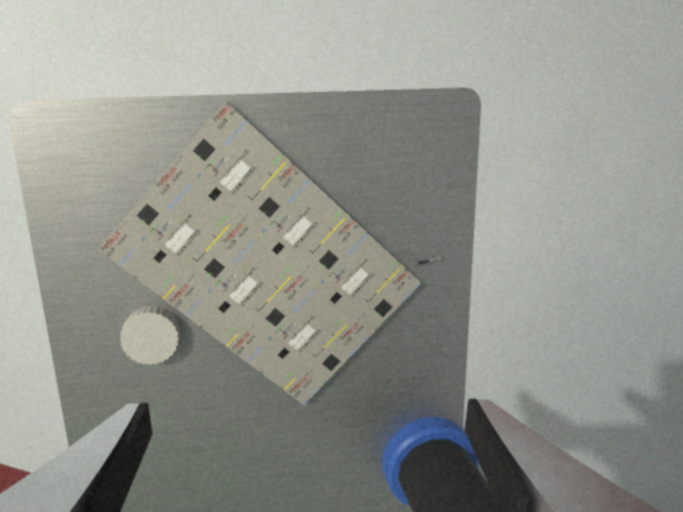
(1) How far into the scene is the bolt at 429,260, counting from the camera?
Solution: About 443 mm.
(2) Can you tell how far the surface at 570,73 is from the camera?
Solution: About 430 mm.
(3) Estimate the real-world distance between the cap at 149,335 and the book at 259,257.
Solution: About 109 mm.
(4) If I'm looking through this camera, how far away is the book at 259,257?
Solution: About 404 mm.
(5) How far are the surface at 42,462 and the bolt at 429,260 from each other?
Solution: About 381 mm.
(6) How far apart are the surface at 604,89 and the surface at 155,329 in real space, point to point?
Solution: About 422 mm.
